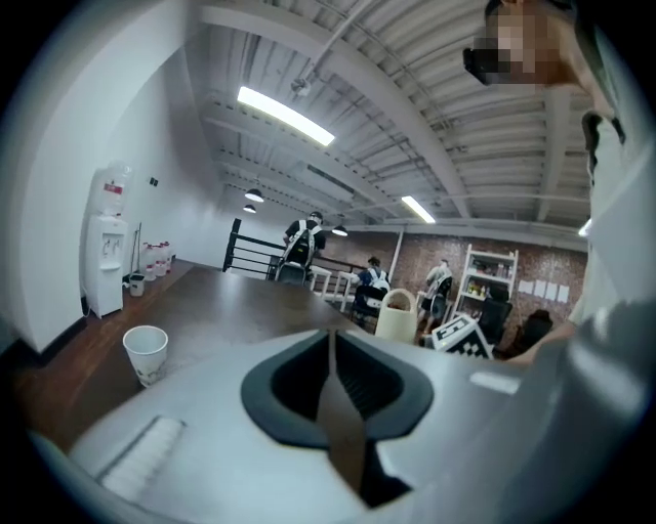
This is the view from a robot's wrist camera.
What's the camera's distance to pixel (188, 250)?
A. 6.79 m
B. 3.10 m
C. 32.60 m
D. 14.87 m
B
In this picture, how far from the camera is pixel (205, 194)?
A. 3.30 m
B. 12.54 m
C. 6.43 m
A
What's the camera depth reading for pixel (359, 253)?
A. 3.69 m
B. 5.49 m
C. 1.68 m
D. 2.49 m
B
What's the depth of pixel (383, 205) in this frame?
A. 3.43 m
B. 6.56 m
A
How far away does pixel (431, 237) sit from the point where this was shot?
A. 3.62 m
B. 10.95 m
C. 6.30 m
A
Less than 1.4 m from the camera: is that where pixel (436, 262) is?
A. Yes
B. No
B
How far away does pixel (273, 239) sit from the point where this was shot?
A. 5.58 m
B. 11.91 m
C. 1.23 m
D. 2.62 m
A
Give me the direct distance from pixel (359, 253) to pixel (383, 205).
A. 1.54 m
B. 2.34 m
B
